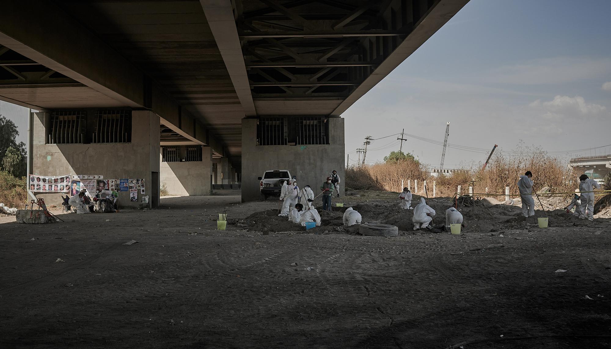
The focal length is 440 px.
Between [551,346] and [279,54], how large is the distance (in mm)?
15300

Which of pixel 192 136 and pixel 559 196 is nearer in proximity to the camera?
pixel 559 196

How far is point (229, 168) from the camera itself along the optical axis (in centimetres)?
7600

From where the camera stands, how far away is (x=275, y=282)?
6344 mm

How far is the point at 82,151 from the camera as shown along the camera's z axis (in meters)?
22.6

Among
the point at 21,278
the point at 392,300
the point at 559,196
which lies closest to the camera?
the point at 392,300

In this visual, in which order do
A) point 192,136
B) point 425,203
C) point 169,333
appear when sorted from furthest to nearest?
point 192,136
point 425,203
point 169,333

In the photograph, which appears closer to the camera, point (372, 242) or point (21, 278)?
point (21, 278)

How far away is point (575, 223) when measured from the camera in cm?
1298

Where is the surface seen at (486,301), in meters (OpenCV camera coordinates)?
(2.15, 1.51, 5.18)

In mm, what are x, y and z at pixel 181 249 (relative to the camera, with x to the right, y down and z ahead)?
(-2581, 1568, 9047)

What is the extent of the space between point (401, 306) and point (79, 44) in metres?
13.7

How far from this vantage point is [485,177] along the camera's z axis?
26047 mm

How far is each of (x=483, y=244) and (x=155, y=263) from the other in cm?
668

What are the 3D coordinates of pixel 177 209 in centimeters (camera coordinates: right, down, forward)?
(-677, 186, 2309)

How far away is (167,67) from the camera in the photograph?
1958cm

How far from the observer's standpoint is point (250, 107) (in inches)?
963

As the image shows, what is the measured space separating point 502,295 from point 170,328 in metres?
3.91

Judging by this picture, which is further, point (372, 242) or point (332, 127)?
point (332, 127)

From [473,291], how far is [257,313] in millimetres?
2793

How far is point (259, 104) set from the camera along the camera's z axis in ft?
79.3

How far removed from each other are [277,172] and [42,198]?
41.4ft

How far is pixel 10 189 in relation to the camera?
1041 inches
